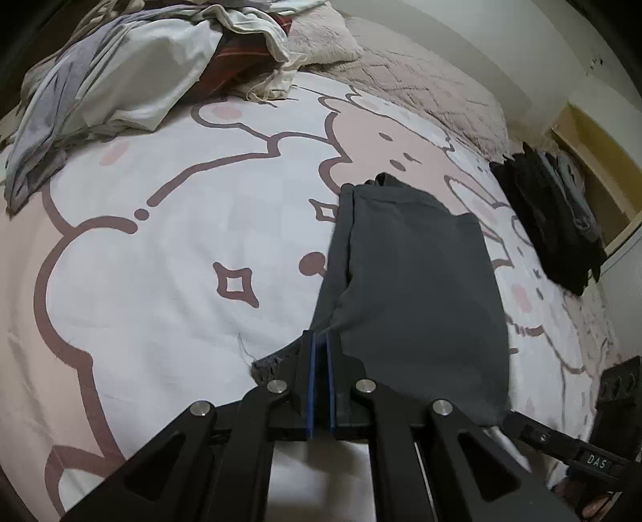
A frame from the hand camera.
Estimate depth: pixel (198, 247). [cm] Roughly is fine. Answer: roughly 14 cm
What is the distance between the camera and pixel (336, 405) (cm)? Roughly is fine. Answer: roughly 7 cm
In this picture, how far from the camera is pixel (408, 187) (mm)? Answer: roughly 210 mm
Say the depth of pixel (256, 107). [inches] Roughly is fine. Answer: roughly 11 in
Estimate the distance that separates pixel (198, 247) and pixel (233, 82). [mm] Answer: roughly 289 mm
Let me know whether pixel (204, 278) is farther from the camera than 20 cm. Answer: no
